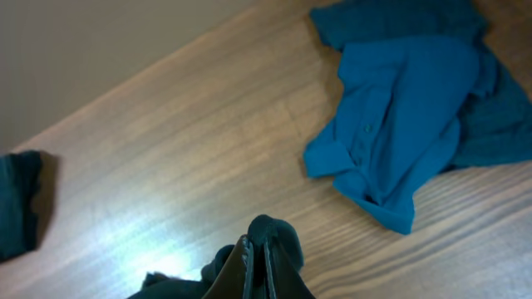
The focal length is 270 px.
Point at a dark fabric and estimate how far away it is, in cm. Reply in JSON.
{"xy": [385, 145], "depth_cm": 42.0}
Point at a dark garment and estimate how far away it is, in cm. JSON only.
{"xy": [21, 165], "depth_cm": 61.6}
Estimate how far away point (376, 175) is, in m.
0.42
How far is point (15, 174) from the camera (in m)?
0.59
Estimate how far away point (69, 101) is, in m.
0.68
